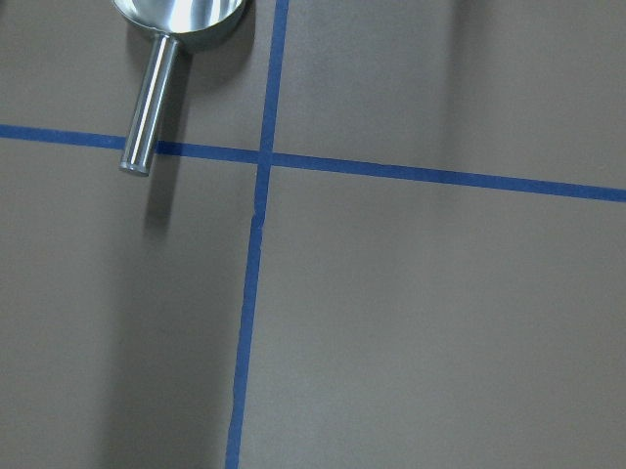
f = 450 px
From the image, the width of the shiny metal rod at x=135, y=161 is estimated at 1.5 centimetres.
